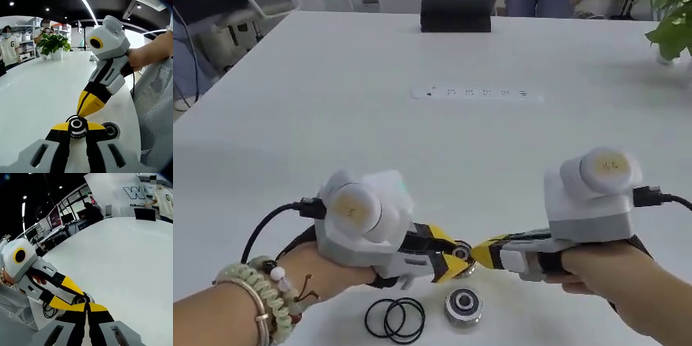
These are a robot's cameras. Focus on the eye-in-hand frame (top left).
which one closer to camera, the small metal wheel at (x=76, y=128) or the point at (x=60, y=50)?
the small metal wheel at (x=76, y=128)
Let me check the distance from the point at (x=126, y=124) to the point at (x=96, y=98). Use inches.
4.1 inches
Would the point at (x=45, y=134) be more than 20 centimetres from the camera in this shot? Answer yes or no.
no
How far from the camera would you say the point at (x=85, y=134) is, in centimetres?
11.3 centimetres
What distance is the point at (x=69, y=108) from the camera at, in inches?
7.1 inches
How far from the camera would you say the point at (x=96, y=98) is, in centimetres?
11.4 centimetres
